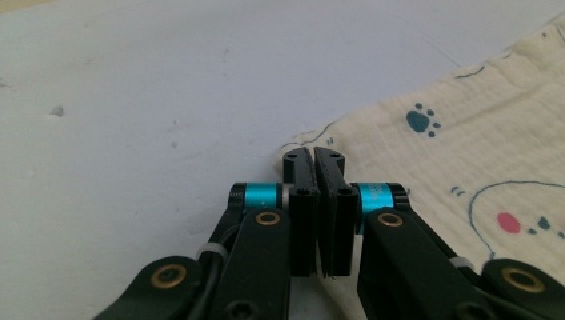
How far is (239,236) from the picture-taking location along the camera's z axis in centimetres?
6.4

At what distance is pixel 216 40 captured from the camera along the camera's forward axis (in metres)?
0.16

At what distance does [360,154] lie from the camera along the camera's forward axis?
0.12m

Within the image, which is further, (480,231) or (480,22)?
(480,22)

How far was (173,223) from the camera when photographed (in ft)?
0.35

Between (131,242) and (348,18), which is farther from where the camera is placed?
(348,18)

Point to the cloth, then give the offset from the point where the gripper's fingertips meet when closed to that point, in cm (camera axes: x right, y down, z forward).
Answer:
(467, 146), offset (7.3, -1.4, 1.5)

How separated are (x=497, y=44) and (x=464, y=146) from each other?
3.29 inches

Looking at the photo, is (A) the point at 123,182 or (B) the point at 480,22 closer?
(A) the point at 123,182

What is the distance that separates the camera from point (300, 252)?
79 mm

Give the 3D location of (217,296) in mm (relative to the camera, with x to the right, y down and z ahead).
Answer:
(-11, 23, 49)

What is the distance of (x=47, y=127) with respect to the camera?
0.420 feet

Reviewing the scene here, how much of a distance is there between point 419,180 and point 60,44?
195 millimetres

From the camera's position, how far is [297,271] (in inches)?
3.17

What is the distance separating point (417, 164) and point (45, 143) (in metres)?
0.16

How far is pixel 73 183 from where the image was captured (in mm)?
114

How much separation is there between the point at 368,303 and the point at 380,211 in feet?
0.08

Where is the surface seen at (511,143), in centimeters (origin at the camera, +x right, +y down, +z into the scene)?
(10.4, -0.8, 13.0)
